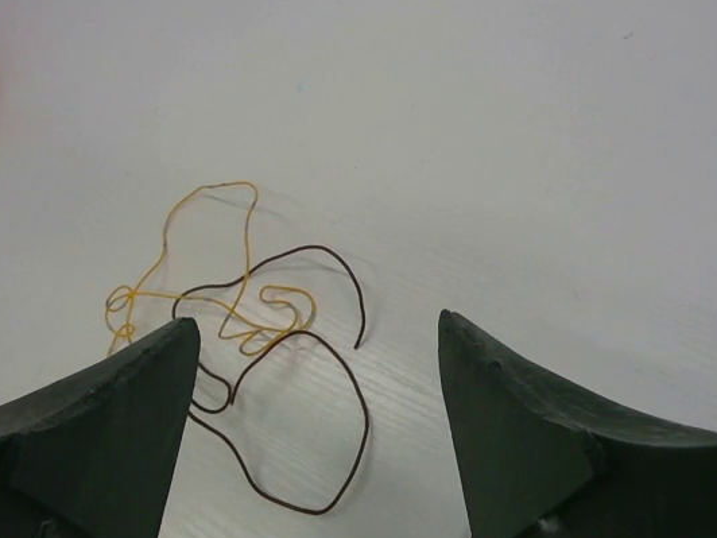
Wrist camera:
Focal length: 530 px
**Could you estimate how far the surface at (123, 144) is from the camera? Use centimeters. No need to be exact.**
Its depth is about 35 cm.

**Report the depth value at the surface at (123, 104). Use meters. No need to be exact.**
About 0.36 m.

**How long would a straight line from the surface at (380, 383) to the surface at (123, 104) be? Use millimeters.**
Around 269 mm.

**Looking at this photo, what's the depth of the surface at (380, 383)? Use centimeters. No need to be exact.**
About 25 cm from the camera.

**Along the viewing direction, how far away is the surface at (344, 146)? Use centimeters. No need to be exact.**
It's about 31 cm away.

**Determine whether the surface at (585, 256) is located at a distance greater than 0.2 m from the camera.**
yep

